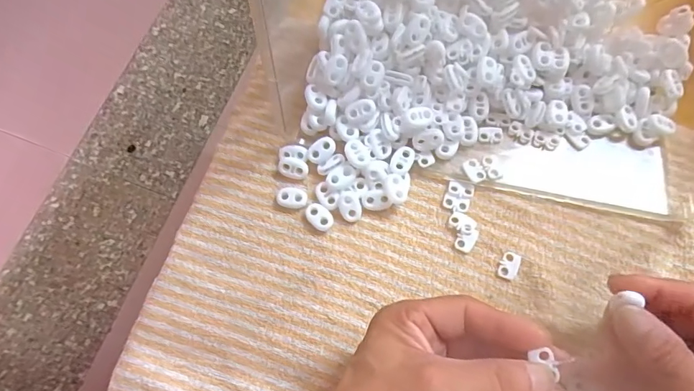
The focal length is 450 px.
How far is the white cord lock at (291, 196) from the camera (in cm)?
32.9
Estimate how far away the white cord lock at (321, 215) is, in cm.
32.4
